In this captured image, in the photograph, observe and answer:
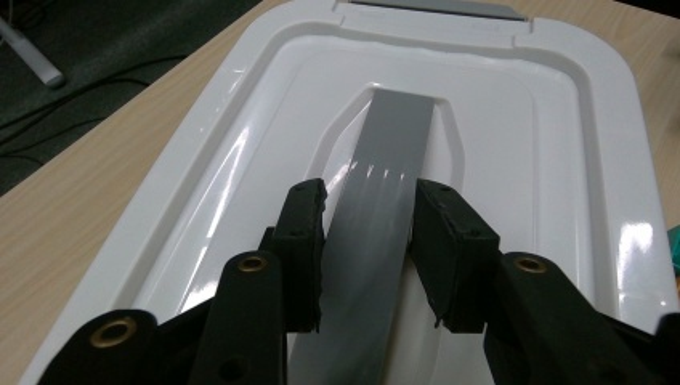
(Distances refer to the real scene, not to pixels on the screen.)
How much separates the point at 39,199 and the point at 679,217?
0.498 meters

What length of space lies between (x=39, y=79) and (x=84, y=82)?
0.195 metres

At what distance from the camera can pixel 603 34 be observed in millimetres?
342

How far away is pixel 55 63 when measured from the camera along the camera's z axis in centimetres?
140.0

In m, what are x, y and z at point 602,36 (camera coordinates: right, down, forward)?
(0.259, -0.155, 0.341)

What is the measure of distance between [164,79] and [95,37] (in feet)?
4.945

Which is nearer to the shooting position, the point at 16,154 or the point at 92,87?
the point at 16,154

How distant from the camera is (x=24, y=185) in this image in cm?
30.3

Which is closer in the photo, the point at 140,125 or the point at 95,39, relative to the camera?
the point at 140,125

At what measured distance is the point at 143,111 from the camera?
1.101 ft

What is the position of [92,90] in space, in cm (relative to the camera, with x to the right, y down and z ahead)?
(-93.5, -38.6, 130.2)

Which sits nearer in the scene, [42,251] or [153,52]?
[42,251]

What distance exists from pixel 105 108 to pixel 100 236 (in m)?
1.230

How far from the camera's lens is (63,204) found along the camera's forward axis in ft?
0.949

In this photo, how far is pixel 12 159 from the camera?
115.9 cm

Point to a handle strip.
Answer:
[385, 178]

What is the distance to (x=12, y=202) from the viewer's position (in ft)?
0.965

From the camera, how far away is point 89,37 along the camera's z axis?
1.471 metres
